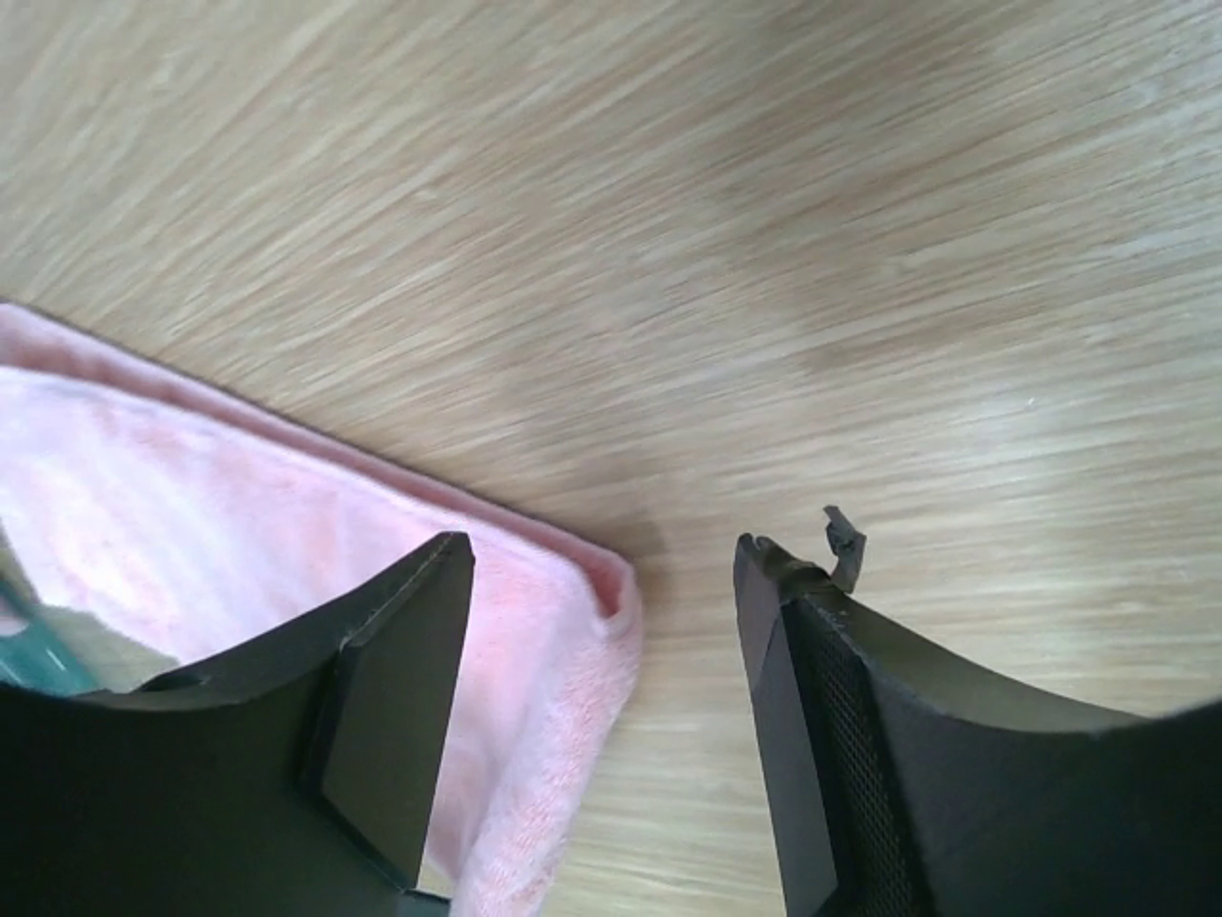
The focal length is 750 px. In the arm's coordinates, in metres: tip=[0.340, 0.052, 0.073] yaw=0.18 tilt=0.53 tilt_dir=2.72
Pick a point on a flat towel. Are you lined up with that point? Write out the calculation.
Flat towel: pixel (230, 497)
Spot straight below the gripper: (715, 400)
Gap right in the picture: about -0.212 m
Gap up in the picture: about -0.098 m
Picture right, in the arm's axes = (cos(yaw), sin(yaw)) = (cos(0.18), sin(0.18)) = (0.984, 0.179)
Picture up, in the arm's axes = (-sin(yaw), cos(yaw)) = (-0.179, 0.984)
Move = gap right * picture right + gap up * picture up = -0.212 * (0.984, 0.179) + (-0.098) * (-0.179, 0.984) = (-0.191, -0.134) m
New position = tip + move = (0.340, 0.052) + (-0.191, -0.134) = (0.149, -0.082) m
Length of the move = sqrt((-0.191)^2 + (-0.134)^2) = 0.233 m
Lined up (within 0.02 m)? 0.233 >= 0.02, so no
